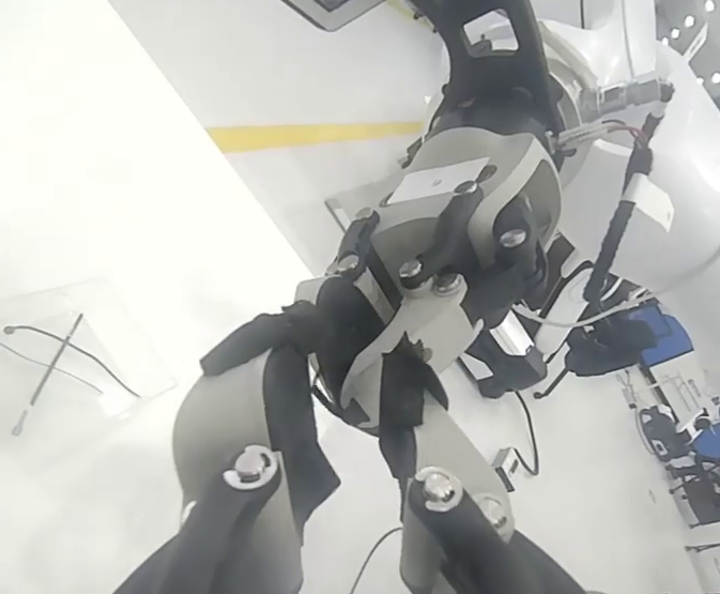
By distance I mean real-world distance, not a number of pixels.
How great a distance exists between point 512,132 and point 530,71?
0.025 m

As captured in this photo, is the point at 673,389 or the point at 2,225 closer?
the point at 2,225

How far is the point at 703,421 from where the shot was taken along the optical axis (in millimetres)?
4428

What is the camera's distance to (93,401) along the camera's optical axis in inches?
12.80

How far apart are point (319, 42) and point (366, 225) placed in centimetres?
334.9

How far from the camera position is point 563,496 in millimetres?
2612

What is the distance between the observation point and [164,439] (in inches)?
13.69

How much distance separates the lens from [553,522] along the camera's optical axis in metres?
2.336

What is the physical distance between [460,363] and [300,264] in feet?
6.504

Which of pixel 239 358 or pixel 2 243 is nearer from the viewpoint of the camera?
pixel 239 358

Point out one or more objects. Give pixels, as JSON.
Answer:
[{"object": "clear flat sheet", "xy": [120, 341]}]

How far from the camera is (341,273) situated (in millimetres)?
166

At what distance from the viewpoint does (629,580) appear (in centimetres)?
275.8

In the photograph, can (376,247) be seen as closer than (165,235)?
Yes

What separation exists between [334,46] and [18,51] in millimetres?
3216

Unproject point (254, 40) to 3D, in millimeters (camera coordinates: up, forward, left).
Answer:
(1175, 2499, 504)

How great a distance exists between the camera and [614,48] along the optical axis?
0.236 m

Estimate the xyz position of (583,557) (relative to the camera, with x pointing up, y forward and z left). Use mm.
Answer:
(-1439, 2411, -1225)
